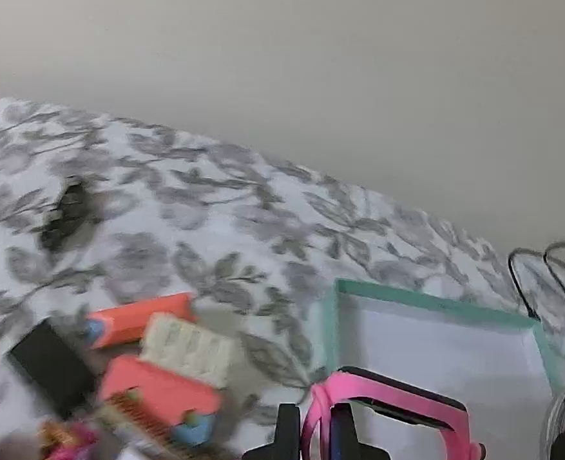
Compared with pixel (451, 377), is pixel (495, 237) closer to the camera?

No.

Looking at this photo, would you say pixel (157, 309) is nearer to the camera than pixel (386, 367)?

Yes.

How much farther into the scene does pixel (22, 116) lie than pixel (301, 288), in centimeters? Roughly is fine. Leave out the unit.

10

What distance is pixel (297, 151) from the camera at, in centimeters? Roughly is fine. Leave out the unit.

47

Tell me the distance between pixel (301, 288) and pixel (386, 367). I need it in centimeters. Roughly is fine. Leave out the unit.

9

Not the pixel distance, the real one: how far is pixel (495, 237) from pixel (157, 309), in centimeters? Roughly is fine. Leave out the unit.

43

